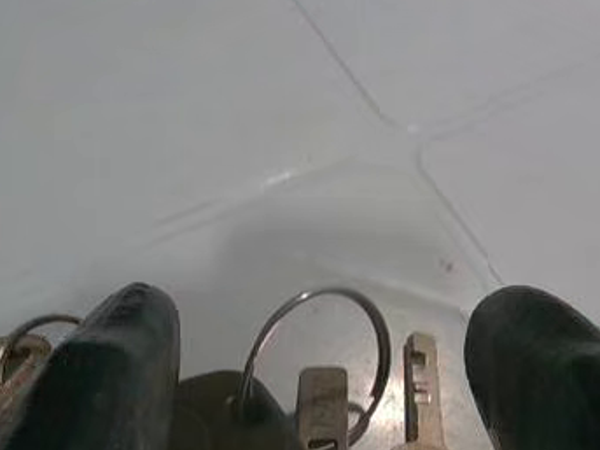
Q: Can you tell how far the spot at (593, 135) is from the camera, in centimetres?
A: 19.9 cm, roughly.
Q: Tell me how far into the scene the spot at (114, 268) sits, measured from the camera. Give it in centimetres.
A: Roughly 14.7 cm from the viewpoint.
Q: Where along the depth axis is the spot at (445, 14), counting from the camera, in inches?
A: Depth: 9.1 in.
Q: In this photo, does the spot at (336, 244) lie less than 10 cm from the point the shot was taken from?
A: no
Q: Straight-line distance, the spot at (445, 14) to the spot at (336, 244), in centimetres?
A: Best guess: 10.8 cm.
